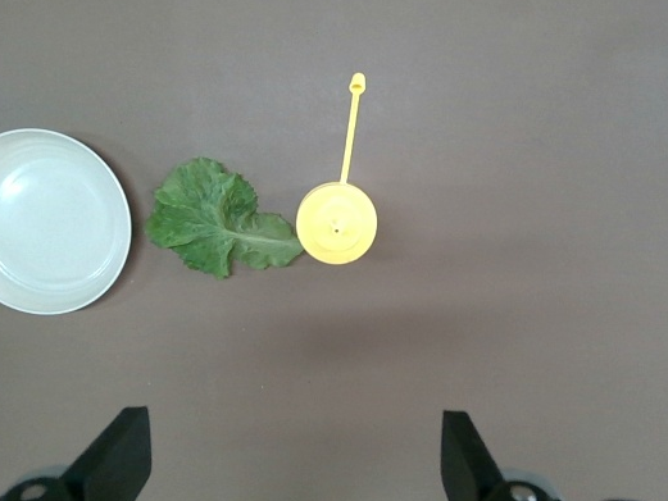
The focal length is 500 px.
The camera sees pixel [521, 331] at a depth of 55.7 cm.
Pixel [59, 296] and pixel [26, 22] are 29.3 cm apart.
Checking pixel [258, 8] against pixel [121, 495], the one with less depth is pixel [121, 495].
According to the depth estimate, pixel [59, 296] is 54.5 cm from the camera.
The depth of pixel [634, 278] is 54.5 cm.
